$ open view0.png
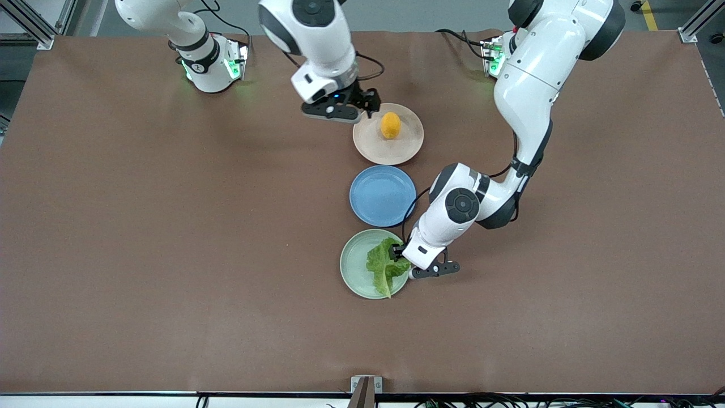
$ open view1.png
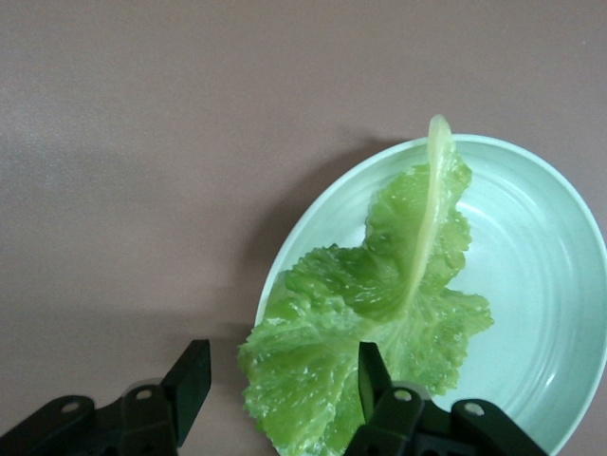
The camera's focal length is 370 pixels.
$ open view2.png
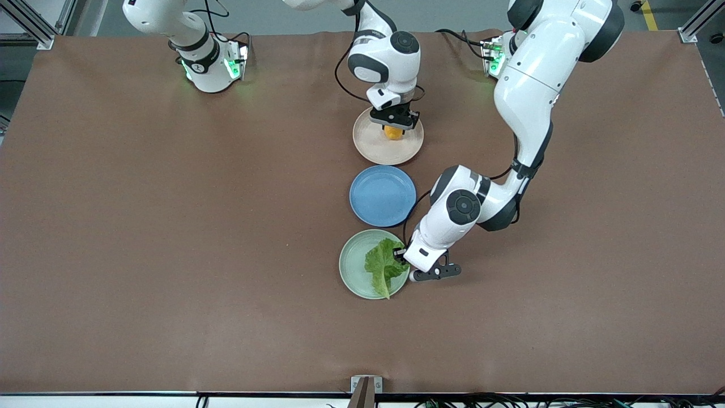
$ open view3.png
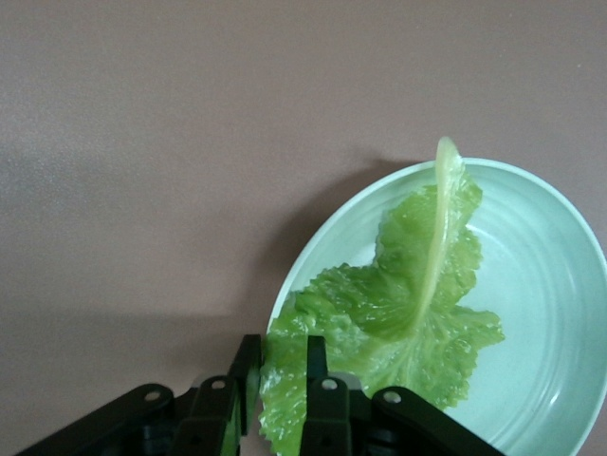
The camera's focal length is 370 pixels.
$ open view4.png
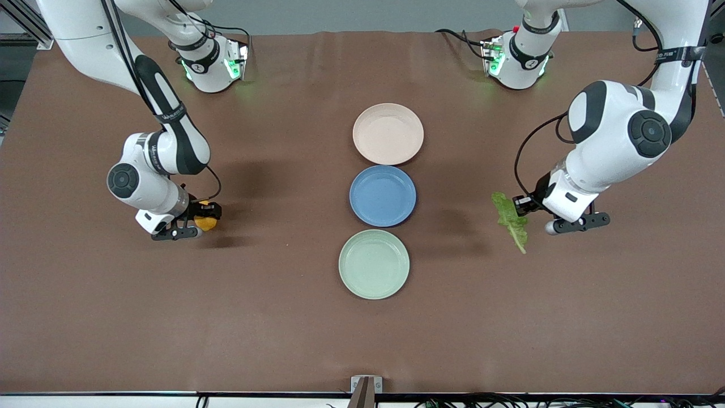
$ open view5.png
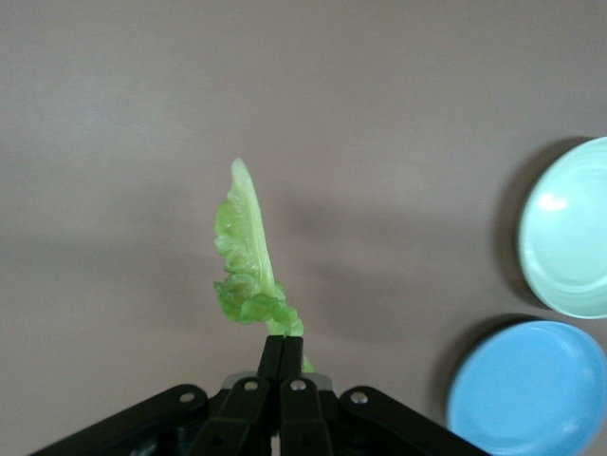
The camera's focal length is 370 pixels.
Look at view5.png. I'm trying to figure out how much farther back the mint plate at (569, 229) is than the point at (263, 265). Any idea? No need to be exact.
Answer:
23 centimetres
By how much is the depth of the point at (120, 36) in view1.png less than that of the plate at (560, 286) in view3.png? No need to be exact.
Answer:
5 centimetres
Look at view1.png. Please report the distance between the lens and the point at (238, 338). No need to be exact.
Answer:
18 centimetres
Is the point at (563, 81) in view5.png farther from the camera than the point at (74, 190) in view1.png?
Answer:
Yes
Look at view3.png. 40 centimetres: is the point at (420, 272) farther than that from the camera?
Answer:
No
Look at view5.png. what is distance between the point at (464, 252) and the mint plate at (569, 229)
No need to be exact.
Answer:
12 centimetres
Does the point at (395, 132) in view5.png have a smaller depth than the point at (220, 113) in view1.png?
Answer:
No
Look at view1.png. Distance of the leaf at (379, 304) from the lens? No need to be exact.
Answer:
17 centimetres
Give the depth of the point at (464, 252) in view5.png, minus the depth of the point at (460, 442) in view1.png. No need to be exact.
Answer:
30 centimetres
